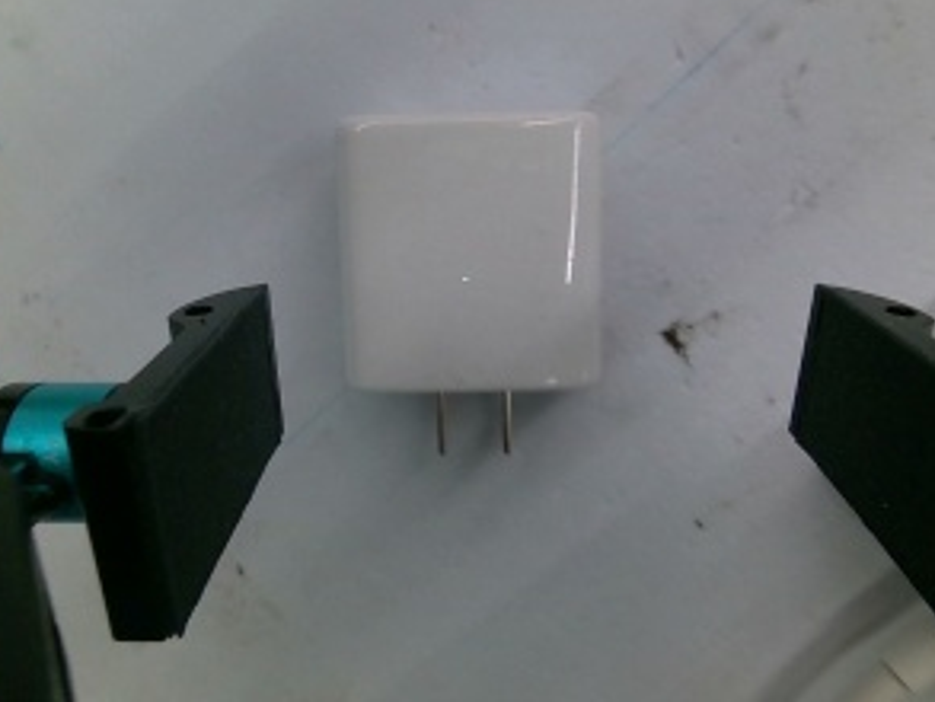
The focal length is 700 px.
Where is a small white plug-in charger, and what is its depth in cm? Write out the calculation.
Location: (467, 186)
Opposite edges: (470, 116), (470, 390)
Size in pixels = 390 − 116 = 274 px
Actual size ≈ 4.7 cm
Depth = focal length × actual size ÷ size in pixels = 700 × 4.7 ÷ 274 = 12.0 cm
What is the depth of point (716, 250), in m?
0.147
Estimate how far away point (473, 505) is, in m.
0.154
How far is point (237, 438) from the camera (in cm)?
9.4
